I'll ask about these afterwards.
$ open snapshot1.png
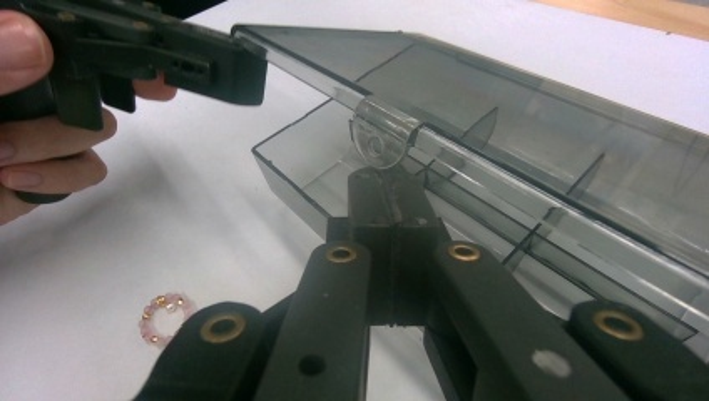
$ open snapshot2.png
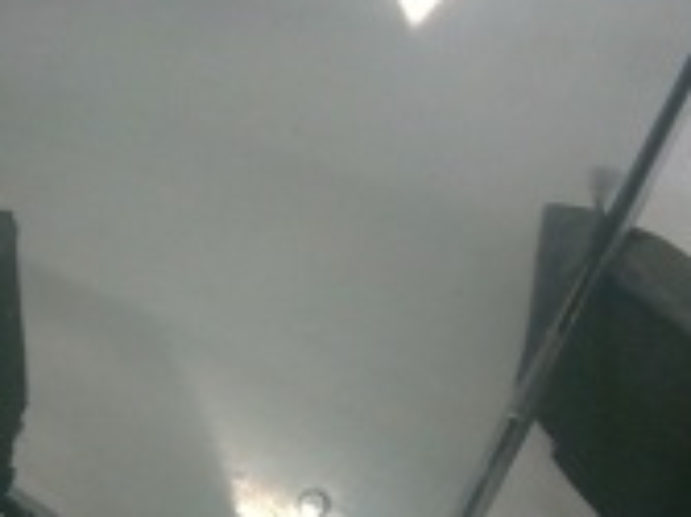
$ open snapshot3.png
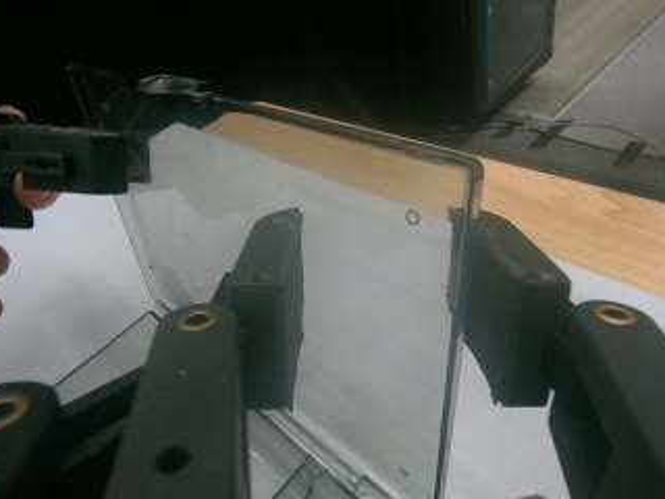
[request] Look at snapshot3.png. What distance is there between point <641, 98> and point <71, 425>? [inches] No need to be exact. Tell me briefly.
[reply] 77 inches or so.
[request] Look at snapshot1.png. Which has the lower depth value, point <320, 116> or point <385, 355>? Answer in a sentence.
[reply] Point <385, 355> is in front.
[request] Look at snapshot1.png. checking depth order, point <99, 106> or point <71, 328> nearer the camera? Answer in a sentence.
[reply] I'd say point <99, 106>.
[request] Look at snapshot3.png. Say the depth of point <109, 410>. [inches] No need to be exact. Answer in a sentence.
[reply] It's about 3 inches away.
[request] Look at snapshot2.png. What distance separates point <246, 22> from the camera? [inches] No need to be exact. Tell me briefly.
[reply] Depth: 7 inches.
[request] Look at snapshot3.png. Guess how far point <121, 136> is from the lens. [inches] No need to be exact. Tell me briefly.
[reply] 8 inches, roughly.
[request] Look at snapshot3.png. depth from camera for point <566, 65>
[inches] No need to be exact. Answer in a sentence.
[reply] That's 73 inches.
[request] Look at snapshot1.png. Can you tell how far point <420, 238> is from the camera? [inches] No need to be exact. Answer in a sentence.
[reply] I'd estimate 3 inches.
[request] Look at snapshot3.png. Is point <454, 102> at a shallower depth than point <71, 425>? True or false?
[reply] false
